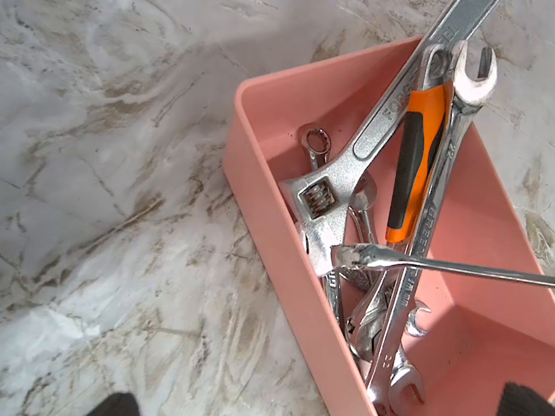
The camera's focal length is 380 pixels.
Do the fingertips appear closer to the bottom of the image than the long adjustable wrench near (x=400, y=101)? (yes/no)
Yes.
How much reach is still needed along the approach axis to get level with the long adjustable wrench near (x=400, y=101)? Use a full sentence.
Depth-wise, along the approach, the long adjustable wrench near (x=400, y=101) lies in front of the fingers by 0.185 m.
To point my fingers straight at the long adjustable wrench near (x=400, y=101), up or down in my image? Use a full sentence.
Judging by the wrist camera, the tool tip reaches alignment with the long adjustable wrench near (x=400, y=101) by moving up.
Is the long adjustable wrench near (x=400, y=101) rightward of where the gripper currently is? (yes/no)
Yes.
